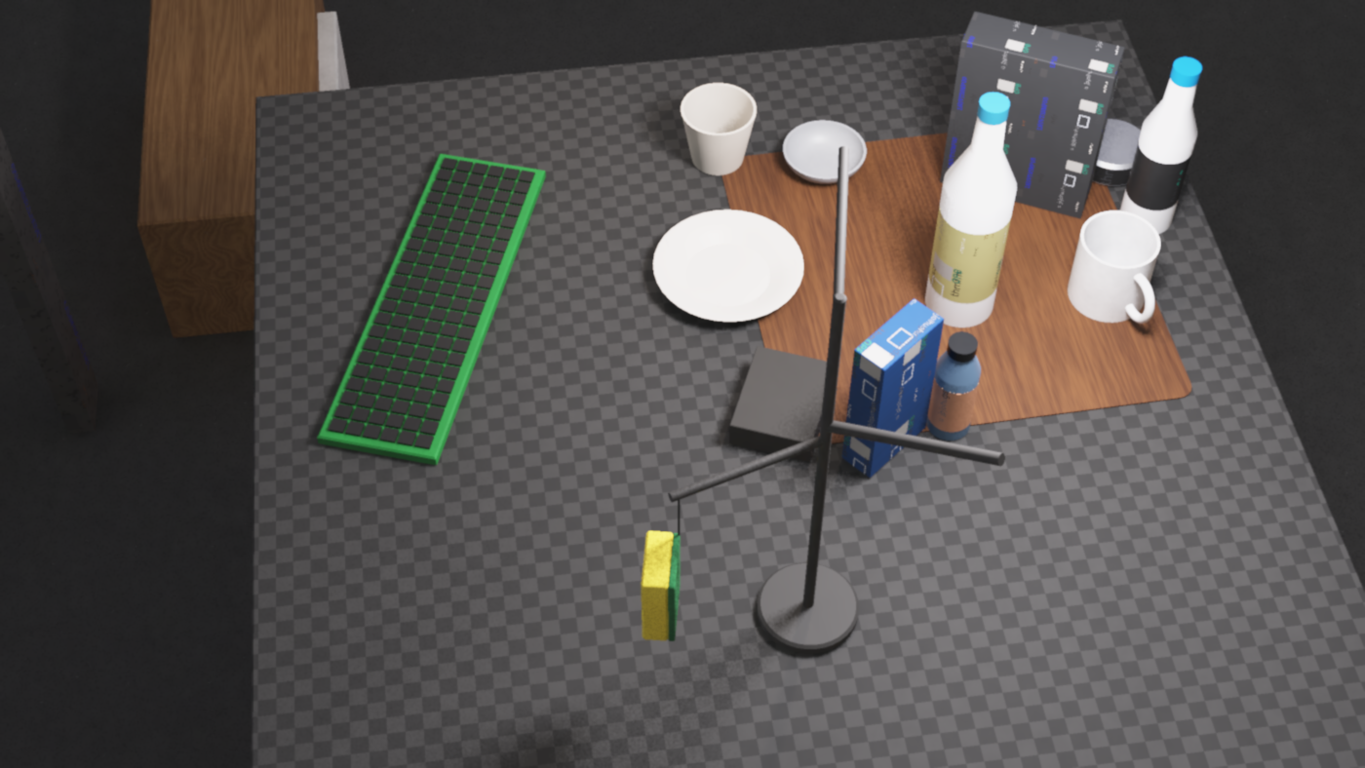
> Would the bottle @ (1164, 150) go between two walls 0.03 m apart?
No.
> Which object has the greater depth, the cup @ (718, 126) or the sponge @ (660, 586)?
The cup.
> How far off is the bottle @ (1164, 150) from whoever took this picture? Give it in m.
2.09 m.
